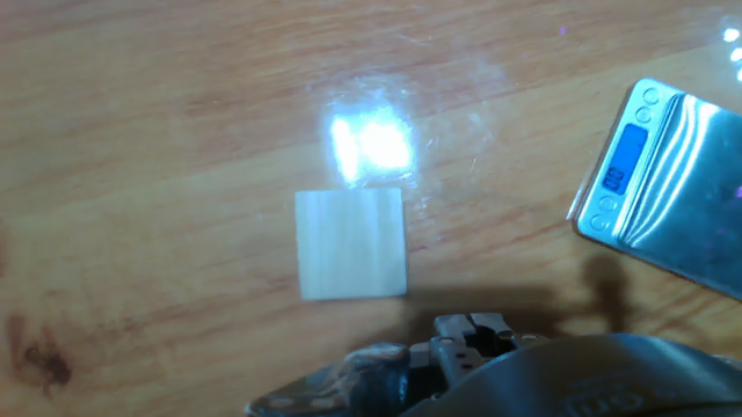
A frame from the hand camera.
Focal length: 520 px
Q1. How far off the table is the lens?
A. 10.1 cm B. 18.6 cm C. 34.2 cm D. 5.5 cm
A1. C

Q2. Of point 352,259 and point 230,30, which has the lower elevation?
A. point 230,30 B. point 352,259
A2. A

